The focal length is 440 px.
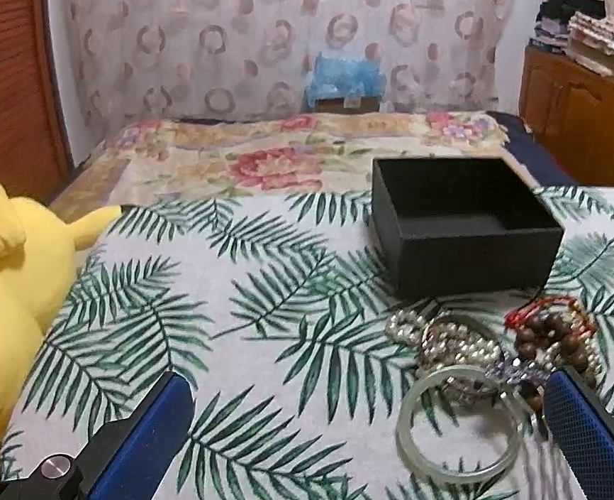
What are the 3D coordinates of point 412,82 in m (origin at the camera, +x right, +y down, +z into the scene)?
(0.518, -0.849, 2.051)

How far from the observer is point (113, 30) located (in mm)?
1828

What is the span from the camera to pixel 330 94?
198.0 centimetres

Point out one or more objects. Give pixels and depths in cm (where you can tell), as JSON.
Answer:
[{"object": "pale green bangle", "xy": [458, 432]}, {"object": "open black box", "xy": [465, 229]}, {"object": "metal hair comb", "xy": [543, 485], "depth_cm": 18.4}, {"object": "floral blanket", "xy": [298, 154], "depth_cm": 126.9}]

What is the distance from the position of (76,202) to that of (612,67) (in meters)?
1.944

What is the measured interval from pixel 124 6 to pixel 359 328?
2.147m

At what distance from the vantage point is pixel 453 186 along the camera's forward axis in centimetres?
38.8

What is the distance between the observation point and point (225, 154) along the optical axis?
4.267 ft

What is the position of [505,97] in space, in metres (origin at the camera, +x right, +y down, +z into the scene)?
(1.060, -0.841, 2.106)

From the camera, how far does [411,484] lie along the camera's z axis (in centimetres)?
19.9

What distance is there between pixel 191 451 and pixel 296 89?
2.067m

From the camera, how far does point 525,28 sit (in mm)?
1896

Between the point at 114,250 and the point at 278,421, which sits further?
the point at 114,250

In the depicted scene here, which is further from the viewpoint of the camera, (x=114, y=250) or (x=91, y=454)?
(x=114, y=250)

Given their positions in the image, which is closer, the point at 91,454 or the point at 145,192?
the point at 91,454

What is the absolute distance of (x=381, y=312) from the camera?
30.4 centimetres

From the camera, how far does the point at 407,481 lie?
0.200 meters

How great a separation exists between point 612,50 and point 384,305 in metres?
1.716
